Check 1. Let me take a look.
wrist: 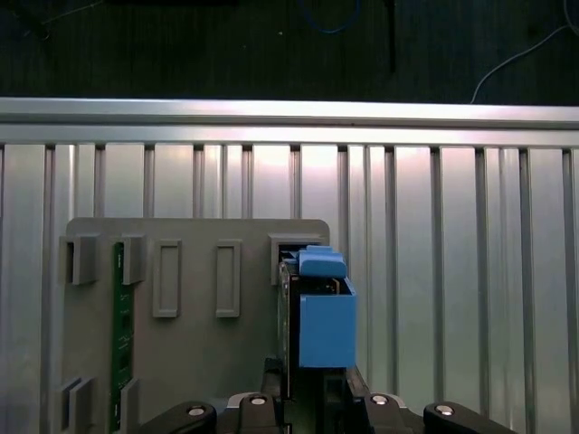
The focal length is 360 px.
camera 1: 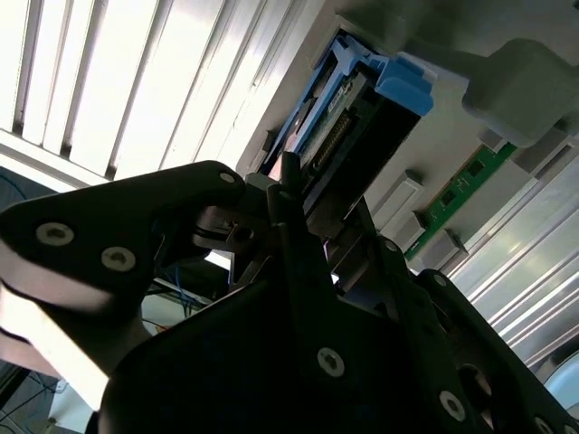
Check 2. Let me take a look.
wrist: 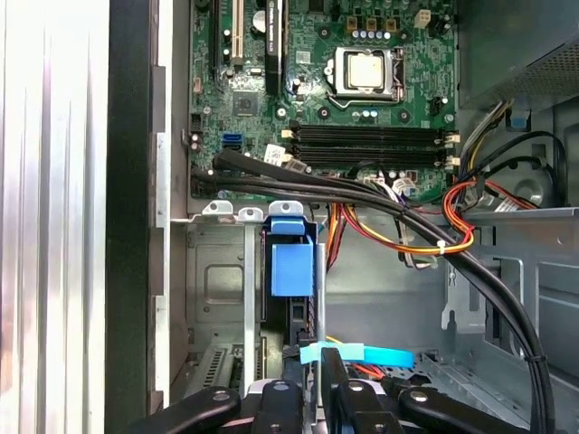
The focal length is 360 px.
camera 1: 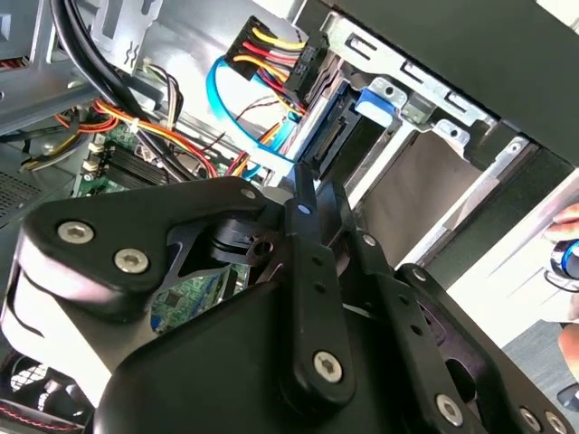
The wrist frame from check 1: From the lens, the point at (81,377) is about 27.0cm away.
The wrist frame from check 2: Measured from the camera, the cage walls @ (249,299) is 18.3cm away.
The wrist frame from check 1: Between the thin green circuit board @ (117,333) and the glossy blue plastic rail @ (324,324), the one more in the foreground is the glossy blue plastic rail.
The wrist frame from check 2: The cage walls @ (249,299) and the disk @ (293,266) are 2.9cm apart.
